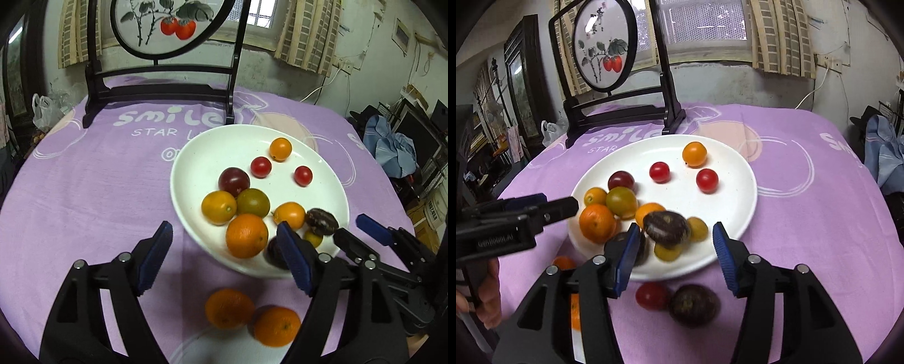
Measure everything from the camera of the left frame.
Q1. does pixel 106,221 exceed 10 cm in distance from the camera
Format: JSON
A1. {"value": true}

Q2. does the orange at 246,235 exceed 20 cm in distance from the camera
Format: JSON
A2. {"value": false}

Q3. does the white plate at 196,156 exceed 50 cm in distance from the camera
Format: JSON
A3. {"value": false}

Q4. does the dark purple fruit at 322,221 exceed 30 cm in distance from the camera
Format: JSON
A4. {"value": false}

Q5. does pixel 127,163 exceed 30 cm in distance from the camera
Format: JSON
A5. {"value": false}

Q6. does pixel 174,320 exceed 5 cm in distance from the camera
Format: JSON
A6. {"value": true}

Q7. does pixel 118,170 exceed 15 cm in distance from the camera
Format: JSON
A7. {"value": true}

Q8. Which is at a greater distance from the camera, pixel 153,104 or pixel 216,67? Format: JSON
A8. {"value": "pixel 153,104"}

